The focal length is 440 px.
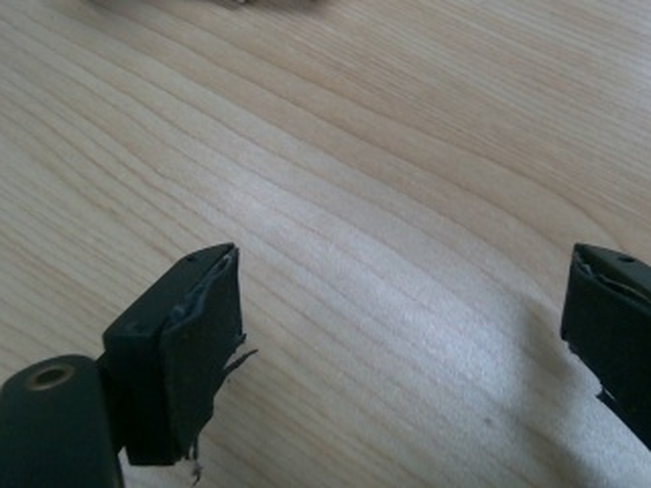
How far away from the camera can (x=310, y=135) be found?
145mm

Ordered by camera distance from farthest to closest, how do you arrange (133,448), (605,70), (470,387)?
(605,70), (470,387), (133,448)

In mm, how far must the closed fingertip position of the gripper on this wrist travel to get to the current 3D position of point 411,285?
11

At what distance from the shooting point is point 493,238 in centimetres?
12.1

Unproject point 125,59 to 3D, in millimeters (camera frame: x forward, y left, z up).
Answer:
(173, 75, 69)

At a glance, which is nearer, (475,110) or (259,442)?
(259,442)

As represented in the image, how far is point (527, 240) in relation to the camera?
0.119 meters

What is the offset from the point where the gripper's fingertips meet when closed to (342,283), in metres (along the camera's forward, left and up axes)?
(0.011, 0.014, -0.005)

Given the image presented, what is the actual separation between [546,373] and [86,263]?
13.2 centimetres

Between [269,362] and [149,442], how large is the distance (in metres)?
0.050

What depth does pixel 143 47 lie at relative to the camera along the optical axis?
174mm

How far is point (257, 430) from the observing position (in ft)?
0.361

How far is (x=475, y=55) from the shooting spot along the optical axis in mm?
150

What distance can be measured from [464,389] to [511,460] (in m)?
0.018

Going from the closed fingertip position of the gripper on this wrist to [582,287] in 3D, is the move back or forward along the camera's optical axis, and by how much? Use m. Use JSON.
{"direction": "back", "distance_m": 0.032}

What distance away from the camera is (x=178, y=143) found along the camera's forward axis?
15.2 cm

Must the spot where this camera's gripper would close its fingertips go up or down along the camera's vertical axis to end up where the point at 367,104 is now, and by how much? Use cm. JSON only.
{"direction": "up", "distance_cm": 5.3}

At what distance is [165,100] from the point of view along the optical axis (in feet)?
0.528

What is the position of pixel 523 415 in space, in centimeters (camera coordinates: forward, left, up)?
(10.2, -4.8, -4.1)

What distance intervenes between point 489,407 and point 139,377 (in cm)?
7.9

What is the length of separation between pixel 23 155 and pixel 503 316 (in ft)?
0.538

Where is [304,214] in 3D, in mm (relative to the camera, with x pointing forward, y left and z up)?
(133, 6, 9)

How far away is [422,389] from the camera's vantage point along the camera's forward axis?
0.354 feet

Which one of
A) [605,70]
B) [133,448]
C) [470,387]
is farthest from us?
[605,70]

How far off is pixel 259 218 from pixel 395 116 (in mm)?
55

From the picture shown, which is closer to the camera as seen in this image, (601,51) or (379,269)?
(379,269)

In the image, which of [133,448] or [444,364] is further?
[444,364]
